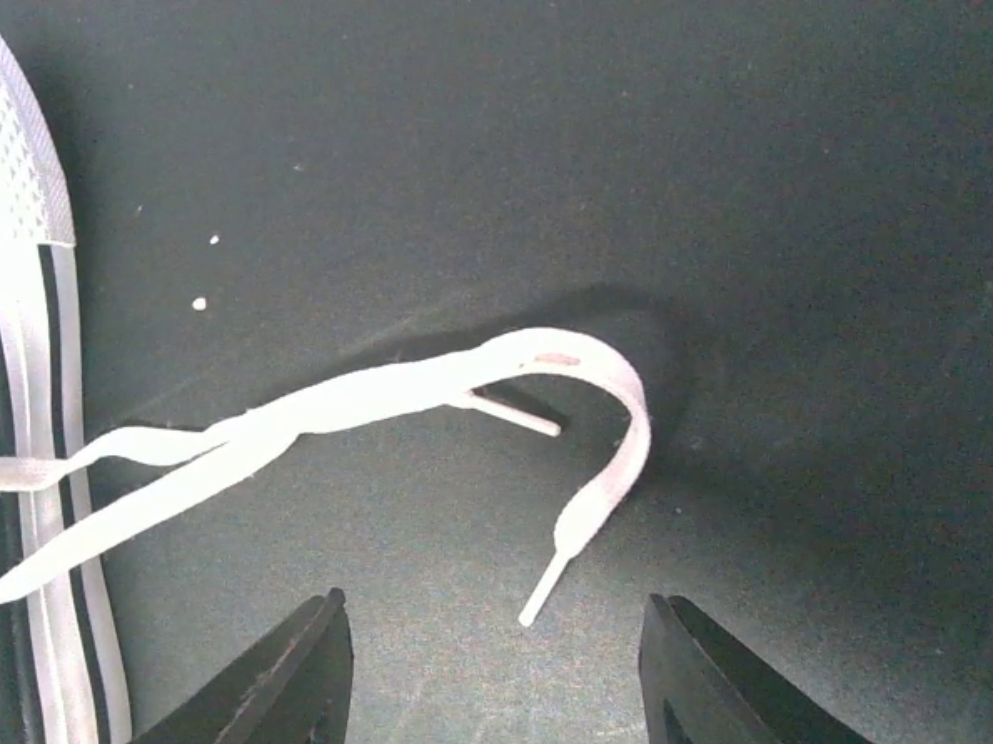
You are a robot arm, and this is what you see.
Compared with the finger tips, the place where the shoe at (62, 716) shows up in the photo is lower.
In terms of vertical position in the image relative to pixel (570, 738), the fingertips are further up.
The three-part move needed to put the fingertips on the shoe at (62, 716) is 12 cm left, 9 cm down and 5 cm forward.
